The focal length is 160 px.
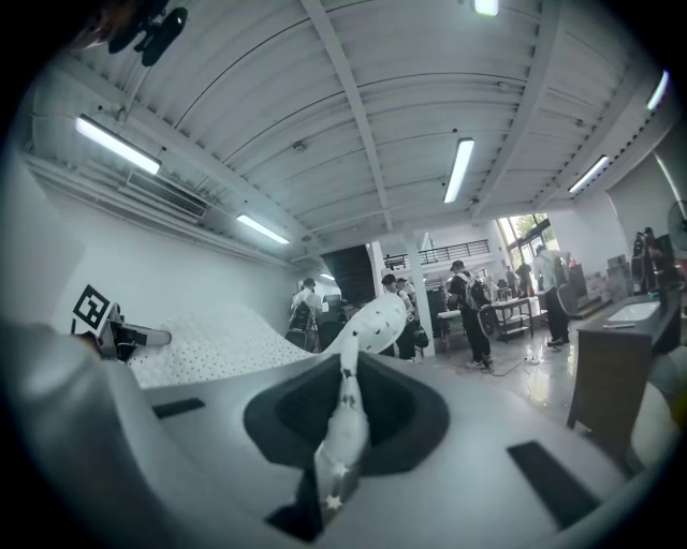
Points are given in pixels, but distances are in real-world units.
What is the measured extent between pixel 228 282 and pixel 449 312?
15.134 feet

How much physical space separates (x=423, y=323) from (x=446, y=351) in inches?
31.38

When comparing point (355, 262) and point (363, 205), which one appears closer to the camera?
point (363, 205)

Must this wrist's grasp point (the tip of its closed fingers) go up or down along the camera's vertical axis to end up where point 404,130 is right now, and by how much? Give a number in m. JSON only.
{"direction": "up", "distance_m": 1.648}

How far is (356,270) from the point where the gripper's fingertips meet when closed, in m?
4.71

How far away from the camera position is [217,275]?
2.76 metres

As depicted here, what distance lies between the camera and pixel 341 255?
460.8 cm

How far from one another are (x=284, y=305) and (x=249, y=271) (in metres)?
1.48

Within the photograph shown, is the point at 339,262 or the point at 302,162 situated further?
the point at 339,262

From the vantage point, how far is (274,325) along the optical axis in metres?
3.99

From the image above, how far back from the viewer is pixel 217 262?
2804 mm

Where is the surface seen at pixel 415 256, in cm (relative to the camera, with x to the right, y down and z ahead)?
(139.6, -33.7, 330.3)

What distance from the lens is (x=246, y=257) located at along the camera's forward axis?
3.50 meters

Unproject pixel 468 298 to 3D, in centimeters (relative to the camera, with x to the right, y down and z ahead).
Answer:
(160.6, 35.3, 191.1)

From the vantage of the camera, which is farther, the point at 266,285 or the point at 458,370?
the point at 266,285

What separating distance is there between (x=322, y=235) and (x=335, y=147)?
2308 mm

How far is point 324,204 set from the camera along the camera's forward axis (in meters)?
2.68

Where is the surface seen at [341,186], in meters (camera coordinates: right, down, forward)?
(-0.124, -1.318, 2.296)

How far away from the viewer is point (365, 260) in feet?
15.18

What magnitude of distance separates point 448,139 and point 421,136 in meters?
0.38

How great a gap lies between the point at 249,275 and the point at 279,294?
1.11 m

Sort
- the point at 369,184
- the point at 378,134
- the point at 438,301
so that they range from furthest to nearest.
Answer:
1. the point at 438,301
2. the point at 369,184
3. the point at 378,134

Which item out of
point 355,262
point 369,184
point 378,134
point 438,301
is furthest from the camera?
point 355,262

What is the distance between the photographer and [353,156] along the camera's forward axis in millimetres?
1767

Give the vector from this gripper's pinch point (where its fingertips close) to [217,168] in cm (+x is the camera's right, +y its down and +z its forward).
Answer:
(-155.5, -127.8, 129.5)

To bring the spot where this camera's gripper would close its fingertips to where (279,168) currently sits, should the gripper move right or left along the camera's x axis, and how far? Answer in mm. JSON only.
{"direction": "left", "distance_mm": 901}

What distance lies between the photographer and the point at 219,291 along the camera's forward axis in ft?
9.00
